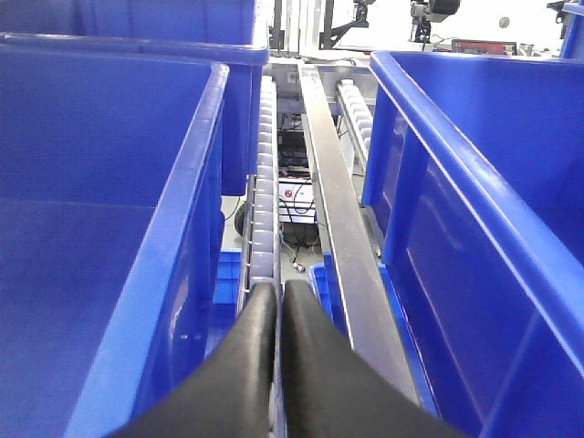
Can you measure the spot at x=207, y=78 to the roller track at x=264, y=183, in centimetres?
approx. 18.9 centimetres
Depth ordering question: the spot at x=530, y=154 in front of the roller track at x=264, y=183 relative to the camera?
yes
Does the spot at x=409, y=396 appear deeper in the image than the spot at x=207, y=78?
no
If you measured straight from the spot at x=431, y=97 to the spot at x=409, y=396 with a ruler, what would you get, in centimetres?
approx. 28.9 centimetres
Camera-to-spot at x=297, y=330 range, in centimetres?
approx. 9.1 centimetres
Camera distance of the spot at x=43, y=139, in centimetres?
approx. 43.1 centimetres
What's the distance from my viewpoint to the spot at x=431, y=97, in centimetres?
approx. 44.5 centimetres
